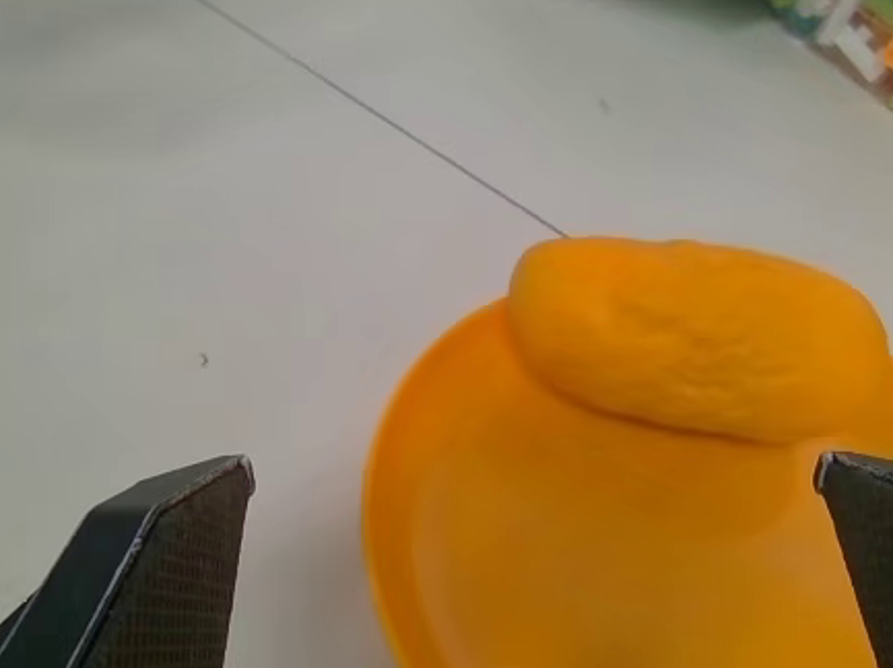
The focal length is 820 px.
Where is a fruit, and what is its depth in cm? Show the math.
Pixel: (702, 335)
Edge pixels: (693, 430), (718, 247)
Size in pixels = √((718 − 693)² + (430 − 247)²) = 185 px
Actual size ≈ 5.5 cm
Depth = focal length × actual size / size in pixels = 820 × 5.5 / 185 = 24.4 cm
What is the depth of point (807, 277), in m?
0.232
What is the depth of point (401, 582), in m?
0.214
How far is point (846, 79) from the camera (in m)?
0.458
